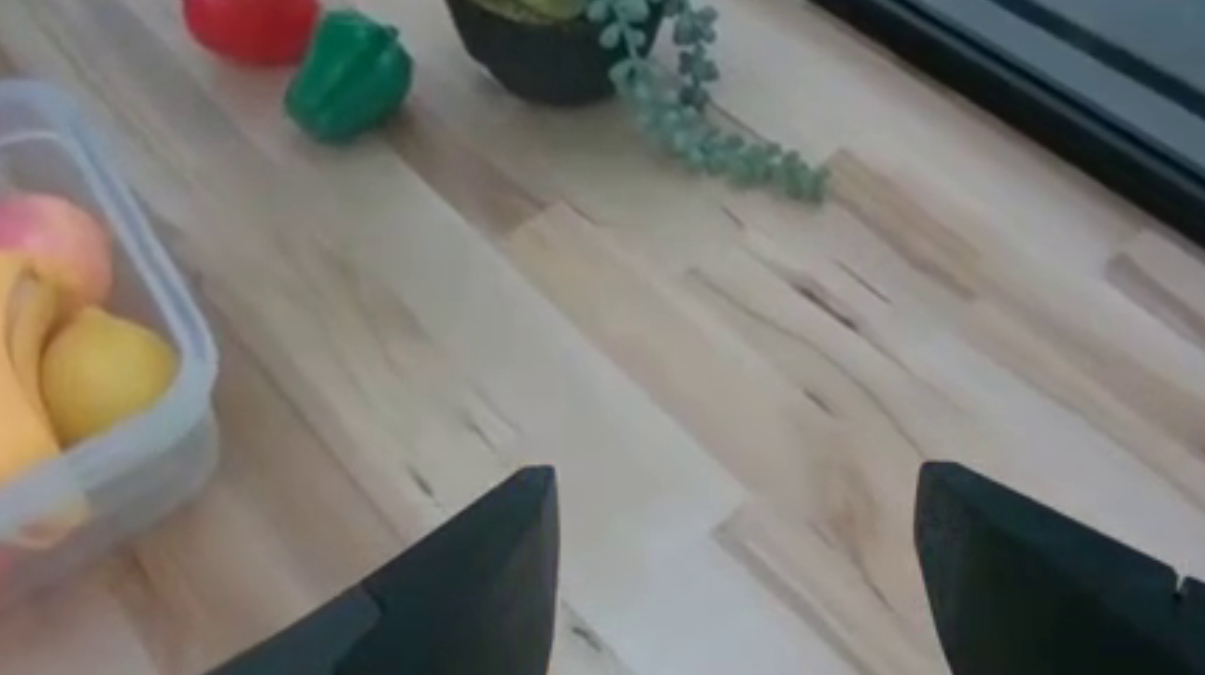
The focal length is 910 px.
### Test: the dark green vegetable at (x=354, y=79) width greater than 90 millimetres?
Nope

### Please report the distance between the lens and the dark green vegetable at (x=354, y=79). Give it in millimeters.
375 millimetres

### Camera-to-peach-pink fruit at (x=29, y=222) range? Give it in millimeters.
309 millimetres

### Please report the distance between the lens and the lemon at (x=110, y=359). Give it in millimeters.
282 millimetres

